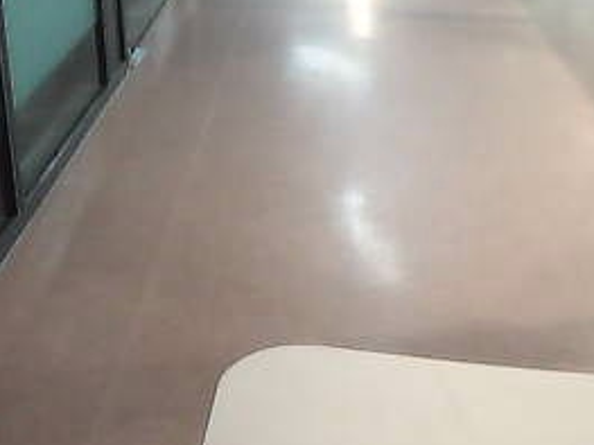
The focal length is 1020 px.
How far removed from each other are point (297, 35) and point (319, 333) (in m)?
2.068

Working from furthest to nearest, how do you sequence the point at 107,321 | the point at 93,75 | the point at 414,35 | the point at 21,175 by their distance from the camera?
the point at 414,35 > the point at 93,75 > the point at 21,175 > the point at 107,321

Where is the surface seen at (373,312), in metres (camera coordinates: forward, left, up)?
(2.034, -0.152, -0.179)

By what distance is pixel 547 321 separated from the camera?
1.998 metres

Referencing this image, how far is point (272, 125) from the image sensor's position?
9.765 ft

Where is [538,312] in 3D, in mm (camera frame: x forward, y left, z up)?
(2025, -482, -182)

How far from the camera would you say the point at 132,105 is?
10.248 feet

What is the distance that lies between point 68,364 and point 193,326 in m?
0.235

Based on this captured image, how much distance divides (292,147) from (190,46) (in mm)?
996

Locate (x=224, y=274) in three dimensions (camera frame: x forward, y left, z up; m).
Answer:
(2.188, 0.149, -0.108)

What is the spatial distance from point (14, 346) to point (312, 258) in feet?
2.076

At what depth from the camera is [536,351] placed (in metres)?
1.904

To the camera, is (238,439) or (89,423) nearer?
(238,439)

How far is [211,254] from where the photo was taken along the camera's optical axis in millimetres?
2263

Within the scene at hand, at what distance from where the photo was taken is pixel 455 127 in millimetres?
2991

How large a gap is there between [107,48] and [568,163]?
1425 mm

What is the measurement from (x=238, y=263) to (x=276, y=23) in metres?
1.917

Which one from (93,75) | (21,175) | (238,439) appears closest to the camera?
(238,439)

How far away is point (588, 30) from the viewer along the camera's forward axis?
12.952 ft

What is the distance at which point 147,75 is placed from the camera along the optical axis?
3.367m

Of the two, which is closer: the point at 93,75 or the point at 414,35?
the point at 93,75

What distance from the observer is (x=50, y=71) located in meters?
2.612

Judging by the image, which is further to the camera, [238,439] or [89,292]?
[89,292]
